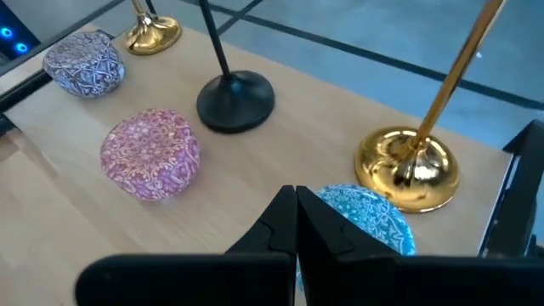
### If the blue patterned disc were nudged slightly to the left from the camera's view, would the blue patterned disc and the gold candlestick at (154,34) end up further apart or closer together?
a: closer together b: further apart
a

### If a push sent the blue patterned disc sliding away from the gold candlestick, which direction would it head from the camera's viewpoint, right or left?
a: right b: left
a

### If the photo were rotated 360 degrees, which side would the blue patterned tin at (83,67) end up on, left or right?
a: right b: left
b

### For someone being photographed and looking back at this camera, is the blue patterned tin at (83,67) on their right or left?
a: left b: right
b

